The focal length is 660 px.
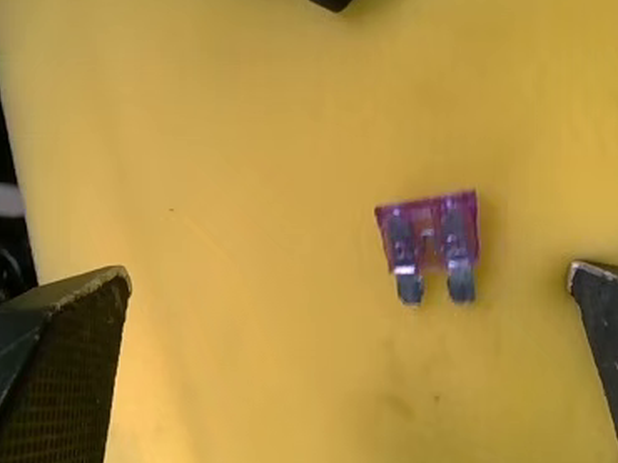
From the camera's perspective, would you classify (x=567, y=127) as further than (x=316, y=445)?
No

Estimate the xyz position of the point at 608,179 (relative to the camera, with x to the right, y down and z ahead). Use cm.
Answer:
(4.4, -0.8, 9.8)

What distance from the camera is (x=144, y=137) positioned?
17.0 centimetres

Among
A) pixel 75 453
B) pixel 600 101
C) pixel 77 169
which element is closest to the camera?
pixel 75 453

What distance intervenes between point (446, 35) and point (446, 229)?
3.5cm

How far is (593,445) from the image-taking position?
9.7 centimetres

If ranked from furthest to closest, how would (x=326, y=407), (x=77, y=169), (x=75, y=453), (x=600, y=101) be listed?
(x=77, y=169) → (x=326, y=407) → (x=600, y=101) → (x=75, y=453)

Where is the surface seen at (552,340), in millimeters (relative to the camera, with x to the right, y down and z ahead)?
(37, 17, 102)

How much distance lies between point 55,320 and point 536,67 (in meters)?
0.081

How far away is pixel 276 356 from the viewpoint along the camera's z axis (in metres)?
0.133

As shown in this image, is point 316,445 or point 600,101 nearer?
point 600,101

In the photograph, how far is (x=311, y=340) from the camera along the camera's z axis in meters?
0.128

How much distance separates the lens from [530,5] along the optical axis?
10.6 cm

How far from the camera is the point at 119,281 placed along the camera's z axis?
0.099 meters

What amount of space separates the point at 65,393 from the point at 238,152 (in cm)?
7.9

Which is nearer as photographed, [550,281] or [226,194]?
[550,281]

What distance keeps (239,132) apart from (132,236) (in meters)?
0.047

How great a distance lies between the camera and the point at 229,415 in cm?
14.1

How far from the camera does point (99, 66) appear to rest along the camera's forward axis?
186 millimetres

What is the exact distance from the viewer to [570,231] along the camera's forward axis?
101mm

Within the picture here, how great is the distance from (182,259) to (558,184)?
0.289 feet

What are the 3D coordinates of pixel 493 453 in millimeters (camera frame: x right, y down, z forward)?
(30, 36, 106)
